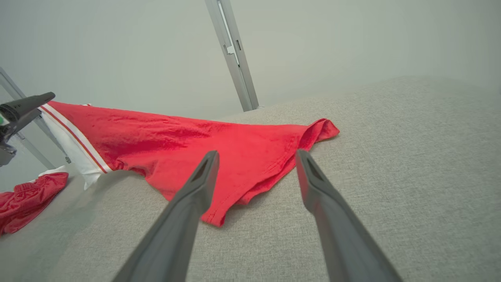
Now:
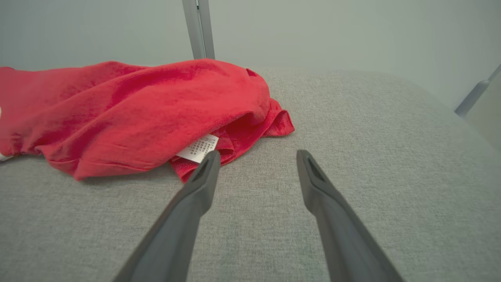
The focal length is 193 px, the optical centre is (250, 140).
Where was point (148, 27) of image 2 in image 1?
[205, 93]
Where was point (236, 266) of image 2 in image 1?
hidden
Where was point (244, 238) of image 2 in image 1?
hidden
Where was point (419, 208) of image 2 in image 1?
[464, 159]
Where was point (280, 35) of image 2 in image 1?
[308, 71]
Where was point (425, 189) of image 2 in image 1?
[467, 147]
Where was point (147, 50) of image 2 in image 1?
[206, 109]
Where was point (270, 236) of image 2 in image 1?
[355, 195]
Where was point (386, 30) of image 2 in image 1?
[402, 39]
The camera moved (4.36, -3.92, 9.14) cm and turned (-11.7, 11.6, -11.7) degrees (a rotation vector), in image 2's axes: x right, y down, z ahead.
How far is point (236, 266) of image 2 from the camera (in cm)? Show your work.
In image 1: hidden, so can't triangulate
Depth ≈ 12.9 cm
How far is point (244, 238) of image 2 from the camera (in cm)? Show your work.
In image 1: hidden, so can't triangulate
Depth ≈ 14.1 cm
